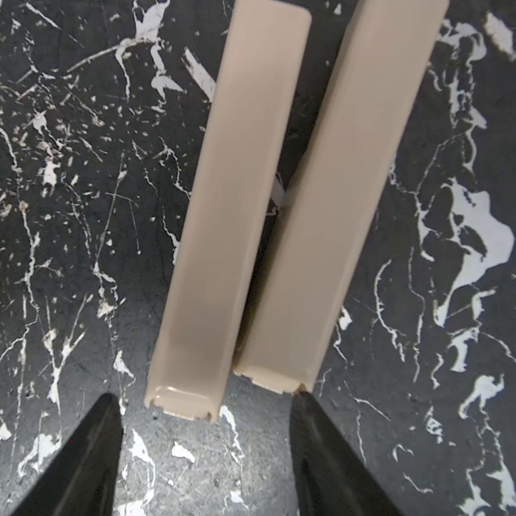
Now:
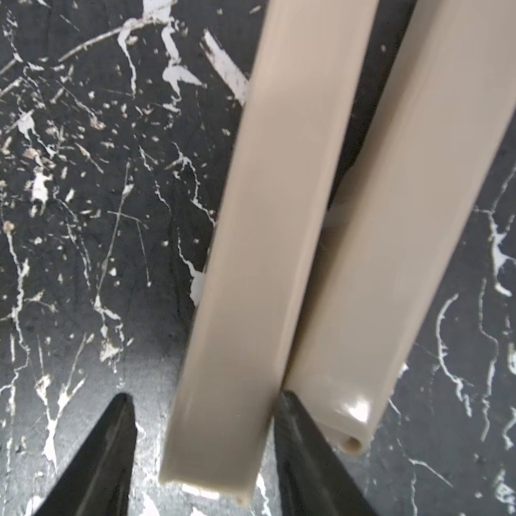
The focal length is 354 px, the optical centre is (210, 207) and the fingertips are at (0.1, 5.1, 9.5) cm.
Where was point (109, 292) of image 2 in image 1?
[106, 259]
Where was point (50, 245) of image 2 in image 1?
[58, 221]
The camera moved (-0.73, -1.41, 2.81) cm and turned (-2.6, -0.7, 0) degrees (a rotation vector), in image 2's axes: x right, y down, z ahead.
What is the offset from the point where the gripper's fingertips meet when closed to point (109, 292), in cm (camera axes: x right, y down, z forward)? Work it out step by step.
Same point in image 1: (106, 259)
Lens distortion: small
Without the rotation = (106, 259) rotated by (2.6, 0.7, 0) degrees = (111, 243)
Disparity in y = 243 - 292 = -49 px
Pixels from centre = 243 - 207 = 36 px
Depth = (focal length · move down - pixels from centre · move ahead) / disparity = (354 · (-1.41) - 36 · 2.81) / (-49) = (-499.14 - 101.16) / (-49) = -600.3 / (-49) = 12.3 cm
Right of the camera ≈ -3.5 cm
Down from the camera ≈ 2.7 cm
Offset = (right, down, depth) - fingertips = (-3.5, 2.7, 12.3) - (0.1, 5.1, 9.5) = (-3.6, -2.4, 2.8) cm
Between the fingers? no
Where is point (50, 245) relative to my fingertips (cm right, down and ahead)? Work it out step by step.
Same point in image 1: (58, 221)
Lens distortion: small
Without the rotation = (58, 221) rotated by (2.6, 0.7, 0) degrees = (63, 205)
Disparity in y = 205 - 245 = -40 px
Pixels from centre = 205 - 207 = -2 px
Depth = (focal length · move down - pixels from centre · move ahead) / disparity = (354 · (-1.41) - (-2) · 2.81) / (-40) = (-499.14 - (-5.62)) / (-40) = -493.52 / (-40) = 12.3 cm
Right of the camera = (x - centre x) · depth / focal length = (50 - 210) · 12.3 / 354 = -5.6 cm
Down from the camera = (y - centre y) · depth / focal length = (245 - 207) · 12.3 / 354 = 1.3 cm
Offset = (right, down, depth) - fingertips = (-5.6, 1.3, 12.3) - (0.1, 5.1, 9.5) = (-5.7, -3.8, 2.8) cm
Between the fingers? no
